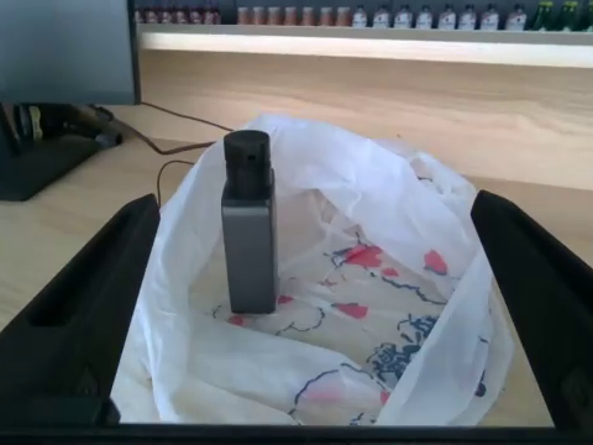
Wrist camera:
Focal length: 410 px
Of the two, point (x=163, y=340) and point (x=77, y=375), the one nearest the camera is point (x=77, y=375).
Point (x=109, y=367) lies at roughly 0.09 m from the camera.
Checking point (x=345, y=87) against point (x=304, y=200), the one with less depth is point (x=304, y=200).
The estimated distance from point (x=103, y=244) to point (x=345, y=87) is 0.49 m.
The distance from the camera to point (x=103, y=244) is 0.09 m.
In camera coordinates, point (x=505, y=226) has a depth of 0.10 m.
